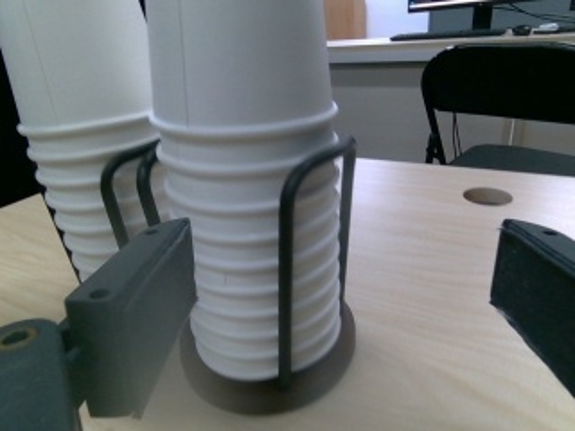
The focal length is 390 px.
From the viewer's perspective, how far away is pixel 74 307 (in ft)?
0.217

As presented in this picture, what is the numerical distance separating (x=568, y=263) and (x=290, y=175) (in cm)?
10.3

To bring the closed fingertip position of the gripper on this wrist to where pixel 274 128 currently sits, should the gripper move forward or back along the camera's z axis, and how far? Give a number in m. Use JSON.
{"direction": "forward", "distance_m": 0.042}

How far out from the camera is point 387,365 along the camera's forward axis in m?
0.221

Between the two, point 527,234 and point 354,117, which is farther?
point 354,117

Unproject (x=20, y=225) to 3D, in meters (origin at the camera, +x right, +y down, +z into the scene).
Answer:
(-0.305, 0.011, 0.460)

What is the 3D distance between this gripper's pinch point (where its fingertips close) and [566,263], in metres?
0.056

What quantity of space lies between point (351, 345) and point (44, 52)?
0.221m

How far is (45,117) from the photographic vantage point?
0.668ft

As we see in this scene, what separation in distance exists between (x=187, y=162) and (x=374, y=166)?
0.395 meters

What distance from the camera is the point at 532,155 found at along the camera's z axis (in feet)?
3.597

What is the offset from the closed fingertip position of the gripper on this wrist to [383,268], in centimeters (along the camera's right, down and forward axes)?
(6.3, 3.4, 19.8)

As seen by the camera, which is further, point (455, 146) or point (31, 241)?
point (455, 146)

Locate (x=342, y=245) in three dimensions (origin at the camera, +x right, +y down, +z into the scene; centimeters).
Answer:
(3.2, 1.7, 22.5)

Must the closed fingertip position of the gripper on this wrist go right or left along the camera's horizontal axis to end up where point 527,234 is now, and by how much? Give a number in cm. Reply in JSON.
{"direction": "right", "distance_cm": 3.8}

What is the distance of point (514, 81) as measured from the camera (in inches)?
32.16

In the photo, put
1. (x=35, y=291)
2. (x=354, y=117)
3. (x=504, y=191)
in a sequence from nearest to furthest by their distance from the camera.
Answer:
(x=35, y=291) → (x=504, y=191) → (x=354, y=117)

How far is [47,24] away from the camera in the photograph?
19.0 cm

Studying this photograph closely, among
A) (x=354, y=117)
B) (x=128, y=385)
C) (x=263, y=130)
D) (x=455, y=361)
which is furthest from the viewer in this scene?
(x=354, y=117)

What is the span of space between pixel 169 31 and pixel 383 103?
1480 mm

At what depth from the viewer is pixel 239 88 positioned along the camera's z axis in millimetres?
148

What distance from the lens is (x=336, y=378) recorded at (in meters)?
0.213

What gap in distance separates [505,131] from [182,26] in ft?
4.716

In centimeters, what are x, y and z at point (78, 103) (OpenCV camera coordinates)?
(-10.5, -5.6, 20.1)

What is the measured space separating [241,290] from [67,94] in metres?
0.131

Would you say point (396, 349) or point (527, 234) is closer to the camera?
point (527, 234)

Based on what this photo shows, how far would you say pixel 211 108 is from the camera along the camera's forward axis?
150 mm
